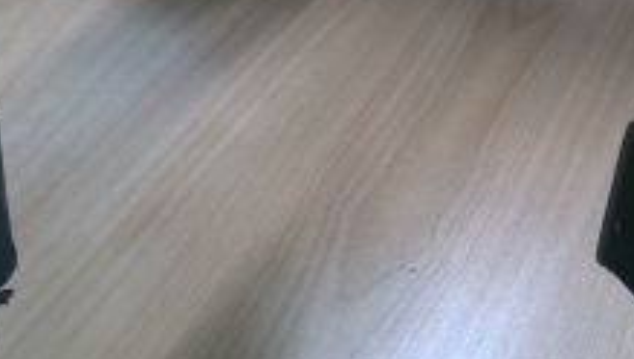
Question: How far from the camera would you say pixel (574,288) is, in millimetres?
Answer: It's 197 millimetres away.

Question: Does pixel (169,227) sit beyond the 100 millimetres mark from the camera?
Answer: yes

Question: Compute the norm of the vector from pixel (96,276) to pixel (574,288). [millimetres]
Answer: I'd say 137 millimetres.

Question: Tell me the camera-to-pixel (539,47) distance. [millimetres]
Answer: About 236 millimetres from the camera.

